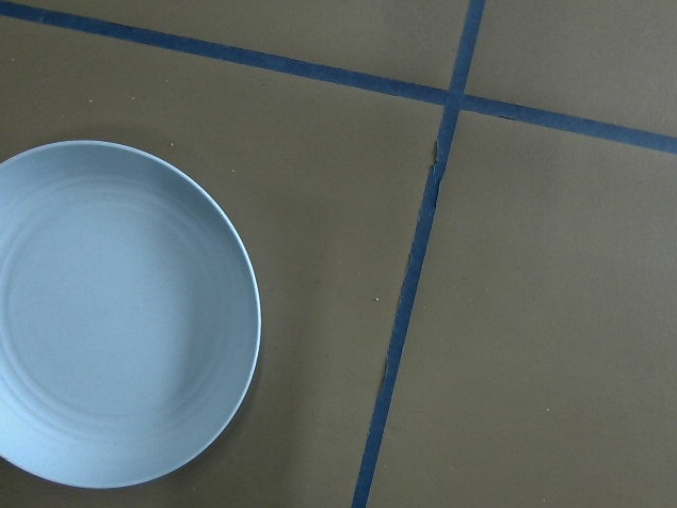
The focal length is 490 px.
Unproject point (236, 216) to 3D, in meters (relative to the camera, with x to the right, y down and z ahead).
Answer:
(-0.070, -0.026, 0.339)

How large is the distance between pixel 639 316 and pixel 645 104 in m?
0.139

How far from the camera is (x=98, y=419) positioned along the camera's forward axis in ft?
1.131

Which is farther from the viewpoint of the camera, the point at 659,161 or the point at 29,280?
the point at 29,280

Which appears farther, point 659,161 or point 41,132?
point 41,132

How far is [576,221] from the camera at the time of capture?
32.4cm

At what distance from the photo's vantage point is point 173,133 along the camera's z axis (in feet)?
1.106

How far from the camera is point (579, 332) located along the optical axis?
1.081ft

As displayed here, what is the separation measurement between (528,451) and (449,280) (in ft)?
0.427

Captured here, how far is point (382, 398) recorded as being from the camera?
34.1cm

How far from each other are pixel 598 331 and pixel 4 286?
0.405 metres

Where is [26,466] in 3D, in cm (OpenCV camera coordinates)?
(-21.2, 14.5, 33.5)

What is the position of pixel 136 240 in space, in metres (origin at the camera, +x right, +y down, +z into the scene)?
(-0.138, -0.009, 0.338)

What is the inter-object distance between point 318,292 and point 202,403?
109 mm

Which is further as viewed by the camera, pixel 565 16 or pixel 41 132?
pixel 41 132

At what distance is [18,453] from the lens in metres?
0.336

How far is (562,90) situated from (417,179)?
0.109 metres

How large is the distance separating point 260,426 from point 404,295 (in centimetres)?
13.7

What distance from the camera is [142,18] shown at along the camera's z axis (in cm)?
33.3

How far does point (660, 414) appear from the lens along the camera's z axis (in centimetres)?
33.0

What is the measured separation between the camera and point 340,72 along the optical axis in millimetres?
327
